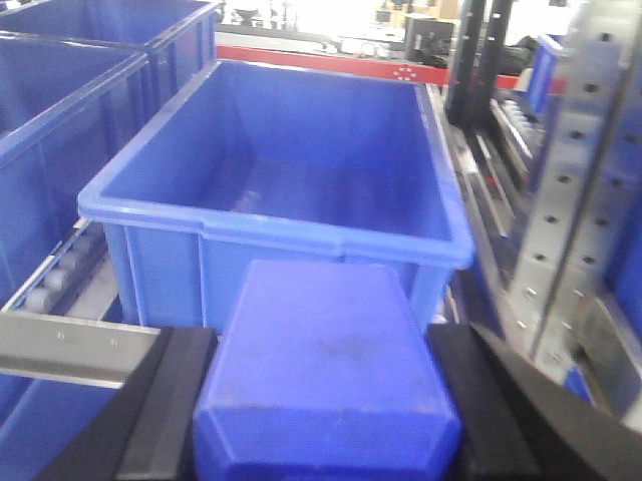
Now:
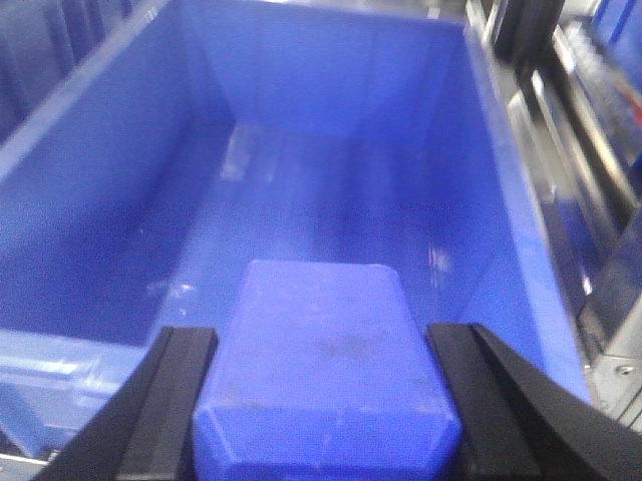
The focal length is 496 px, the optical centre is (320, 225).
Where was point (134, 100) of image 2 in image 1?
[195, 127]
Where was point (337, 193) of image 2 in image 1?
[331, 200]
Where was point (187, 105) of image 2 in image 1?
[221, 142]
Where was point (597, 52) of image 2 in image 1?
[527, 121]
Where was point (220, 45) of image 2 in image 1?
[247, 101]
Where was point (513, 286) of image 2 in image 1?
[436, 208]
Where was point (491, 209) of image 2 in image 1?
[427, 179]
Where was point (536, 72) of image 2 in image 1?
[480, 132]
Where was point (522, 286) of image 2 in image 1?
[439, 203]
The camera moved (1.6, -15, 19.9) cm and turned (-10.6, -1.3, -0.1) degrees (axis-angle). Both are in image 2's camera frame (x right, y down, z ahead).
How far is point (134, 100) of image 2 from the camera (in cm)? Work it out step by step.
In image 1: (195, 127)
Lens distortion: small
With the camera's turn undone = (195, 127) rotated by (10.6, 1.3, 0.1) degrees = (201, 27)
Shift in y = 27 - 100 = -73 px
Pixels from centre = 27 - 225 = -198 px
Depth = (focal length × move down - pixels from centre × move ahead) / shift = (496 × (-15) - (-198) × 19.9) / (-73) = (-7440 - (-3940.2)) / (-73) = -3499.8 / (-73) = 47.9 cm
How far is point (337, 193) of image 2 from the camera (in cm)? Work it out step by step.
In image 1: (331, 200)
Lens distortion: small
With the camera's turn undone = (331, 200) rotated by (10.6, 1.3, 0.1) degrees = (343, 106)
Shift in y = 106 - 193 = -87 px
Pixels from centre = 106 - 225 = -119 px
Depth = (focal length × move down - pixels from centre × move ahead) / shift = (496 × (-15) - (-119) × 19.9) / (-87) = (-7440 - (-2368.1)) / (-87) = -5071.9 / (-87) = 58.3 cm
